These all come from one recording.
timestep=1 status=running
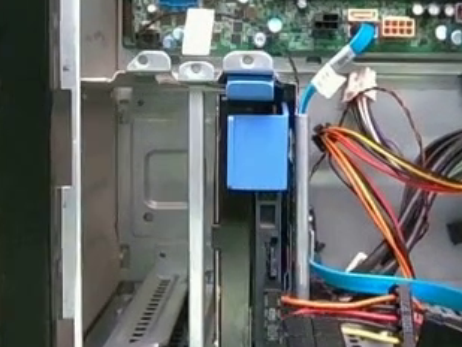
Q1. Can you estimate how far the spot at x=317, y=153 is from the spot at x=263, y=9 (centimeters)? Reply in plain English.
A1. I'd say 9.2 centimetres.

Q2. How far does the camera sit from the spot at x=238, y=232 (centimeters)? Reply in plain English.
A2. That's 21.7 centimetres.

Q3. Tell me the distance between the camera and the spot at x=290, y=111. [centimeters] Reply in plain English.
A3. Looks like 21.7 centimetres.

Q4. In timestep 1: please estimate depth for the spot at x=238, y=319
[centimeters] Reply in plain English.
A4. It's roughly 22.1 centimetres from the lens.

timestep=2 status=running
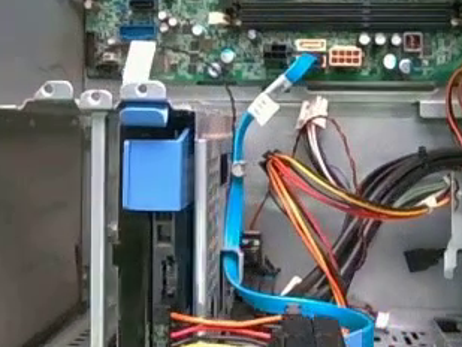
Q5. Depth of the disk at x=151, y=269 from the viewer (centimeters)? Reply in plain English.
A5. 23.5 centimetres, roughly.

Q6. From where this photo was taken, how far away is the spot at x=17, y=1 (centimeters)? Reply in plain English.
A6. Maybe 29.6 centimetres.

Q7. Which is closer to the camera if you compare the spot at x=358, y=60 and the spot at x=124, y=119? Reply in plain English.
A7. Looks like the spot at x=124, y=119.

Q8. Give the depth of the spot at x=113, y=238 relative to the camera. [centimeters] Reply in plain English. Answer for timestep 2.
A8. Approximately 23.9 centimetres.

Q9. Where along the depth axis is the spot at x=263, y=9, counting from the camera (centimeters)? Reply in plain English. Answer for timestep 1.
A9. 33.9 centimetres.

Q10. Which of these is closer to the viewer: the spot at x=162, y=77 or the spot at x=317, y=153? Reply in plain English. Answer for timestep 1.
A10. Going with the spot at x=162, y=77.

